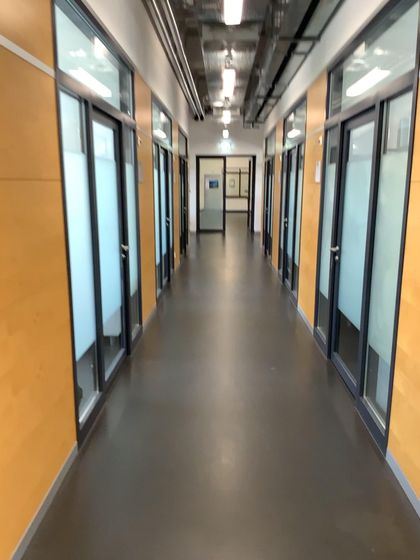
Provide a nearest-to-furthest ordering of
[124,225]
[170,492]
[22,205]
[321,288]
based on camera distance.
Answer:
[22,205], [170,492], [124,225], [321,288]

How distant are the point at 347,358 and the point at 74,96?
302cm

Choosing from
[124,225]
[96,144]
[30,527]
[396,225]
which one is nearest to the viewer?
[30,527]

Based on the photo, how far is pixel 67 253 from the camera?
259cm

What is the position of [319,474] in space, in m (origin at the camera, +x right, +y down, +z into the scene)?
(0.60, 1.09, 2.52)

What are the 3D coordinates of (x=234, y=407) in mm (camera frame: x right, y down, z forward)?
(177, 942, 3287)

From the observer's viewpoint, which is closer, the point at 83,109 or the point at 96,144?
the point at 83,109

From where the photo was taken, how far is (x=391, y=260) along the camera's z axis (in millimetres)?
2822

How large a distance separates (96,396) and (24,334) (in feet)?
4.82

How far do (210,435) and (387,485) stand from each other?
1.05m

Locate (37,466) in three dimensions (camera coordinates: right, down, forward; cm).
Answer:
(-79, 89, 214)

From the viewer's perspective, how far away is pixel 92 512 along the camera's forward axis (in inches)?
88.5

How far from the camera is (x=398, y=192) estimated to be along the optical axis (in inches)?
107

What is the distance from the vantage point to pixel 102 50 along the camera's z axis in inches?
133

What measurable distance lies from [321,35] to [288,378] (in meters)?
3.25

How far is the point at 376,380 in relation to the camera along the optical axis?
2.98m

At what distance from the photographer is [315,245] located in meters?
4.84

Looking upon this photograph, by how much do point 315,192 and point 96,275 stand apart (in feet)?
7.94

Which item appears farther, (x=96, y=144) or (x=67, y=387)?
(x=96, y=144)

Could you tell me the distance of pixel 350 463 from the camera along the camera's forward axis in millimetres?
2615

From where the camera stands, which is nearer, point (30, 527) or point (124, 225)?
point (30, 527)

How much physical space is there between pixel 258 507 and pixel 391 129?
7.48ft

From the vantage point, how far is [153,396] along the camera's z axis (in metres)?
3.45
